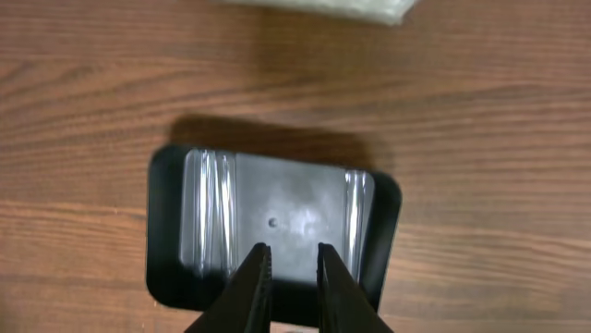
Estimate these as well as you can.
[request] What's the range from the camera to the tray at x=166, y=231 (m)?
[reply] Looks like 0.25 meters.
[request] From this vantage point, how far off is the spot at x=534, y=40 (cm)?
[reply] That's 23 centimeters.
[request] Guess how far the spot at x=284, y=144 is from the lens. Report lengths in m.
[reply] It's about 0.25 meters away.
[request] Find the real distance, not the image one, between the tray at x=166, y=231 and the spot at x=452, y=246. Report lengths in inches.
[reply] It's about 10 inches.
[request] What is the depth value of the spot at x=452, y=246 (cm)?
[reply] I'd say 26 centimeters.
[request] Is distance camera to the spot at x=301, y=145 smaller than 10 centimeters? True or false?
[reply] false
